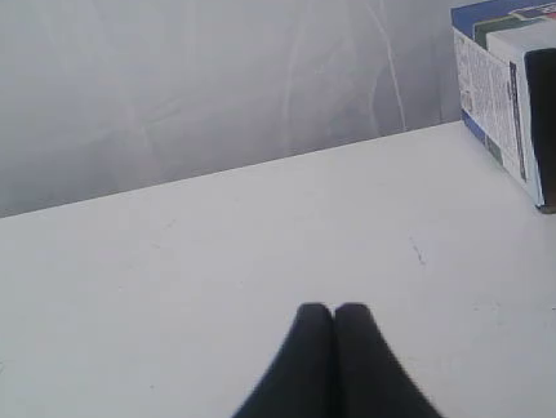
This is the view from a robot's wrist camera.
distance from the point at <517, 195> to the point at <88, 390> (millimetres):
380
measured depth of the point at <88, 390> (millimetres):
451
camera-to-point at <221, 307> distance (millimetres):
502
